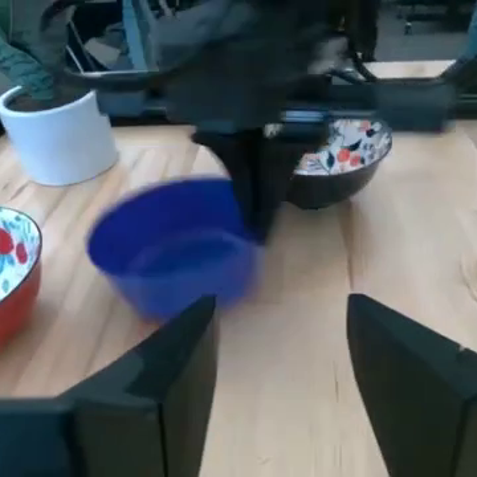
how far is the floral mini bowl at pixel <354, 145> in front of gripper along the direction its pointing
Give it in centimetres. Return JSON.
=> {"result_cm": 28.4}
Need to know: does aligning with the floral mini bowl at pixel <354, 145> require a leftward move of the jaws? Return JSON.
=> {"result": false}
